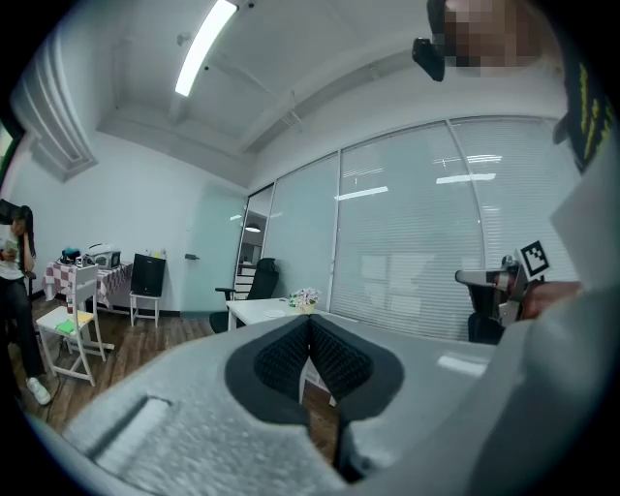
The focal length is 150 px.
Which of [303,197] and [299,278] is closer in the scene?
[299,278]

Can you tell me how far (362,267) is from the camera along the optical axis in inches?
43.03

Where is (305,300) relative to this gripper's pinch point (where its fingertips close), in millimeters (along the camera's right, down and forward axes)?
(-30, 356, 894)

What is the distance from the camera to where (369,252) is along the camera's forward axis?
42.61 inches

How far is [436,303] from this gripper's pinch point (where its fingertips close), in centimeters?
105.9

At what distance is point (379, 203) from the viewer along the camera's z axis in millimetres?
1099

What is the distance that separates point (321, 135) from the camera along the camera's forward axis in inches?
67.85

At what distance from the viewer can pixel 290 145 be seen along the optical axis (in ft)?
7.11

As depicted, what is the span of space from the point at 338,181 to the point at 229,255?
223.2cm

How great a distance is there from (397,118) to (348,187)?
92.9 cm

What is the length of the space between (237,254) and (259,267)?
1.13 m

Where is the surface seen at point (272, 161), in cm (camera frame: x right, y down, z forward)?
(-65.6, -150.7, 241.9)

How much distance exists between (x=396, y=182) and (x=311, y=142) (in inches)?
54.67

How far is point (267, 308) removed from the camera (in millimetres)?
1050

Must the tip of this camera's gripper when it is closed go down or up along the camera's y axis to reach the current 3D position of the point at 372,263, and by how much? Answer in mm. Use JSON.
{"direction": "down", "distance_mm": 101}

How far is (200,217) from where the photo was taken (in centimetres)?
210.3

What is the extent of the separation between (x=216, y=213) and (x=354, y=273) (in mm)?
2454

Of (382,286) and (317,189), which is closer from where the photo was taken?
(382,286)

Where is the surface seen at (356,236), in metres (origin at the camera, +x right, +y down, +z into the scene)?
(0.399, -0.057, 1.172)

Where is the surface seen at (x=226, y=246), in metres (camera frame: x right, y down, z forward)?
(-1.498, 0.052, 2.446)

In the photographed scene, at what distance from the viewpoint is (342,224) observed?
4.213 ft

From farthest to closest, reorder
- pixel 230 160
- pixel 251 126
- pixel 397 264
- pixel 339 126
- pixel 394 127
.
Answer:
pixel 230 160 > pixel 251 126 > pixel 339 126 > pixel 394 127 > pixel 397 264

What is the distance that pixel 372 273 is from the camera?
1.04 m

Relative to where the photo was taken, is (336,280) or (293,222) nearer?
(336,280)

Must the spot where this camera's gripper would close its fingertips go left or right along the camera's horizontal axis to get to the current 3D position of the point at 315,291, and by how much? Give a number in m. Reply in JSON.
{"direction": "right", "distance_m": 0.043}

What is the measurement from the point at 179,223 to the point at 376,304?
2.79m

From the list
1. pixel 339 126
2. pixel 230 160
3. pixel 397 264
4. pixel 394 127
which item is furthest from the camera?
pixel 230 160
